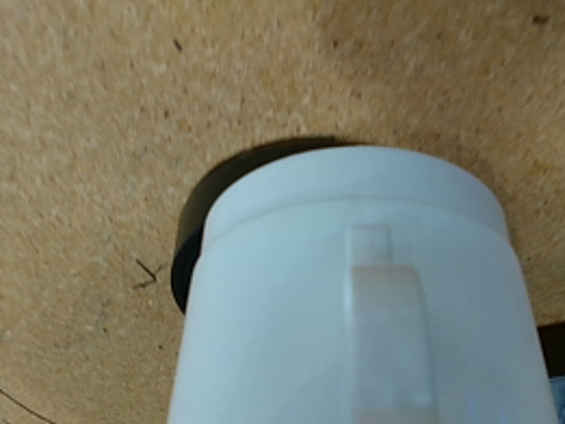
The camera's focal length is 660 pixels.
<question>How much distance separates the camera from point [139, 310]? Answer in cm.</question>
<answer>34.0 cm</answer>
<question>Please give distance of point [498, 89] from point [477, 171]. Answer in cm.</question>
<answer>4.0 cm</answer>
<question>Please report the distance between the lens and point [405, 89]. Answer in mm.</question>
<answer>238 mm</answer>
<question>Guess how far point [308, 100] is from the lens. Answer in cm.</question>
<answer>24.2 cm</answer>
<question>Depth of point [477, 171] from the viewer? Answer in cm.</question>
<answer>26.6 cm</answer>
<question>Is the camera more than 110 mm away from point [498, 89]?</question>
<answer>yes</answer>
